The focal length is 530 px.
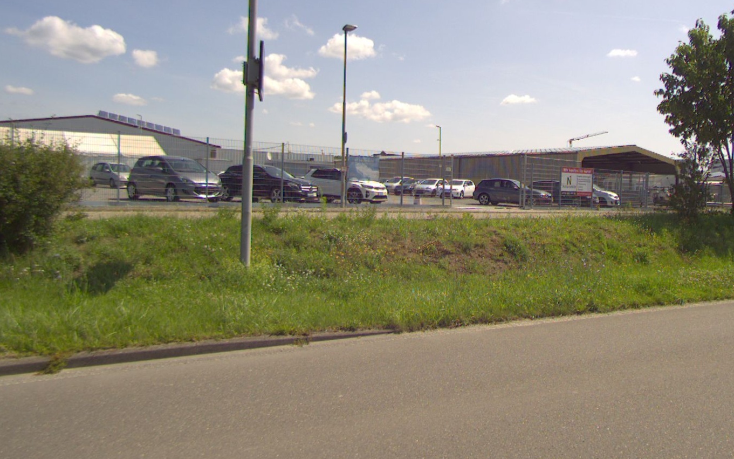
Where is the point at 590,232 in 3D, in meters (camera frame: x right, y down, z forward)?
(5.21, 0.07, 11.90)

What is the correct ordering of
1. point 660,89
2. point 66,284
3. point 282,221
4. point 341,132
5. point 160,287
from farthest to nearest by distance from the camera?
1. point 341,132
2. point 660,89
3. point 282,221
4. point 160,287
5. point 66,284

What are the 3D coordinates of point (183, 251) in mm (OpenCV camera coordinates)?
(-2524, 283, 7721)

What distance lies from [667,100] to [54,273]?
1652cm

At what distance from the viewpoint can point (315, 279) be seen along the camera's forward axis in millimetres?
7739

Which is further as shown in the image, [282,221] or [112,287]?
[282,221]

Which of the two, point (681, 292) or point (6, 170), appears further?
point (681, 292)

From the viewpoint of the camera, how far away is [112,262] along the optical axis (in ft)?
23.1

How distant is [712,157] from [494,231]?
803 centimetres

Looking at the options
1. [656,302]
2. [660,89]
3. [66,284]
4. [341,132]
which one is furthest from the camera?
[341,132]

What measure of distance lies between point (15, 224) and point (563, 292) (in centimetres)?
675

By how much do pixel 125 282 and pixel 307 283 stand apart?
2.24 metres

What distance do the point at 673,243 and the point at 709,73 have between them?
626cm

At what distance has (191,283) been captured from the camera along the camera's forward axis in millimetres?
6813

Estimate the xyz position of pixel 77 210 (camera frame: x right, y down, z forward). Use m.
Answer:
(-3.81, -0.26, 7.53)

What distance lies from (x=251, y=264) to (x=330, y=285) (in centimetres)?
115

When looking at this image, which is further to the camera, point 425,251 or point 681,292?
point 425,251

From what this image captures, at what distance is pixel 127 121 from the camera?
6600 cm

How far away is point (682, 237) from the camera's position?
498 inches

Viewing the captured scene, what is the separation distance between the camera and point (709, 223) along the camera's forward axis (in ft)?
45.0

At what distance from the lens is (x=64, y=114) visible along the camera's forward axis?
6299cm

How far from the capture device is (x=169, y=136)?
68.3 metres

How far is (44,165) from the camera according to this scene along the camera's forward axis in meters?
6.78
